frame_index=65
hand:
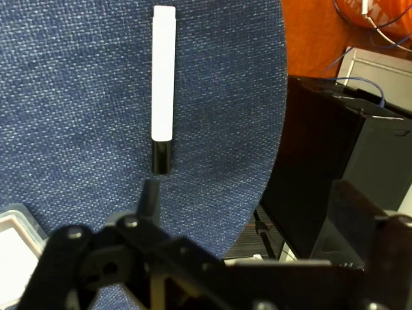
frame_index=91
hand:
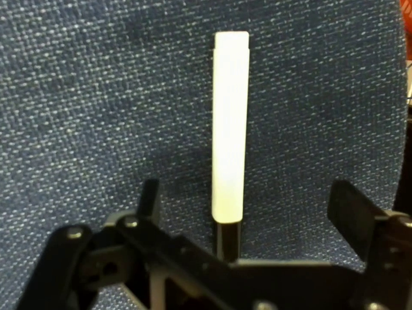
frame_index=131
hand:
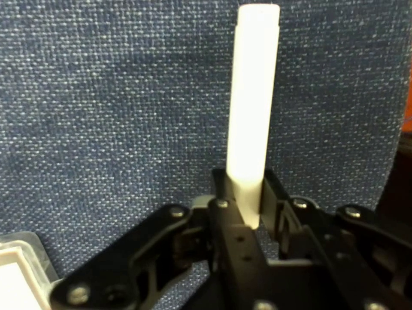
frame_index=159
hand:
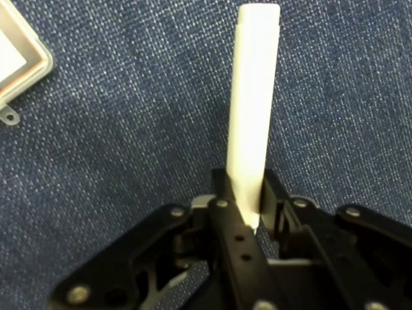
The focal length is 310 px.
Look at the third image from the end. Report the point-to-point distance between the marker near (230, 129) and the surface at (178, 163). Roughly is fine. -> approx. 4 centimeters
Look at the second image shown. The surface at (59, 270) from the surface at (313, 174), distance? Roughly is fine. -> approx. 17 centimeters
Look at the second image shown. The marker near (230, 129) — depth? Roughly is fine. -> approx. 17 centimeters
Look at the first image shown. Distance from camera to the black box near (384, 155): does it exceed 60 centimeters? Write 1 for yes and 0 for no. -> 1
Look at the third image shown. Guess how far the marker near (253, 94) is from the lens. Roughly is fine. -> approx. 14 centimeters
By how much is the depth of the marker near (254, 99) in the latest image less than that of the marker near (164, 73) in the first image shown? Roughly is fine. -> 11 centimeters
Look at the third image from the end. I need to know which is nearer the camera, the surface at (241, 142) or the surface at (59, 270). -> the surface at (59, 270)
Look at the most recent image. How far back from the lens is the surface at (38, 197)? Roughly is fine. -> approx. 22 centimeters
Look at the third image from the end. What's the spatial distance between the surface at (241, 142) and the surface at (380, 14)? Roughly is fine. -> approx. 10 centimeters
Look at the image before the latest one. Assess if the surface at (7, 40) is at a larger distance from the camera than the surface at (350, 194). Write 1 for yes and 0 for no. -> 0
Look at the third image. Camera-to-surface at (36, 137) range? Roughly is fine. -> approx. 20 centimeters
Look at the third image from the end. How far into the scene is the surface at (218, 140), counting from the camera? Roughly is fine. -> approx. 17 centimeters
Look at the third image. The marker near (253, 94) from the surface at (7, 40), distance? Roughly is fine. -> approx. 15 centimeters
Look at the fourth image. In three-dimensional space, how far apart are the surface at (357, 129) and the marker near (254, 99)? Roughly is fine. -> approx. 14 centimeters
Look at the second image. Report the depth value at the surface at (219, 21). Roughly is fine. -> approx. 16 centimeters
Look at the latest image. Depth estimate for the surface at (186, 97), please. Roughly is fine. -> approx. 22 centimeters
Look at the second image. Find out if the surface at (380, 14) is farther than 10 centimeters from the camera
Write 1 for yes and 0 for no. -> 1
